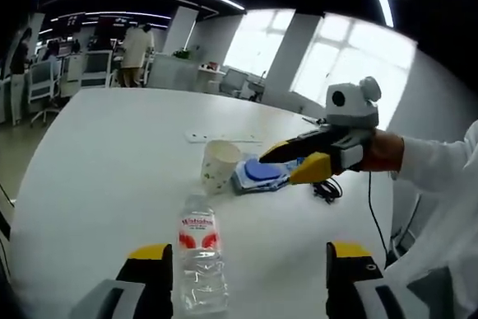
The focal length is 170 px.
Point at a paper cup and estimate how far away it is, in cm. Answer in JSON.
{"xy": [220, 165], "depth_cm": 27.9}
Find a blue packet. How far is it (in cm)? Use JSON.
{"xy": [259, 174], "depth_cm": 40.7}
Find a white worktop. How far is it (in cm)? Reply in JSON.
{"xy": [104, 162], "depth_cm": 25.6}
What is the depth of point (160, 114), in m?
0.520
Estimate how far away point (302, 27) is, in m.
2.306
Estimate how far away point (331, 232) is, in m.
0.342
